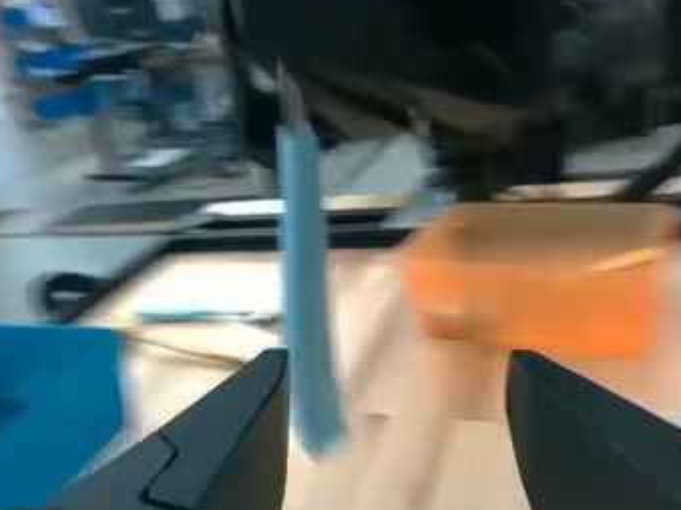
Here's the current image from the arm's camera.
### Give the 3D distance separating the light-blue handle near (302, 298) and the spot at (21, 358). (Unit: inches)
16.7 inches

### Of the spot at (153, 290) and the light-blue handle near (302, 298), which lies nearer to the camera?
the light-blue handle near (302, 298)

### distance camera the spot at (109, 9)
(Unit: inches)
163.5 inches

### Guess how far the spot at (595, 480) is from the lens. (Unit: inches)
3.0 inches

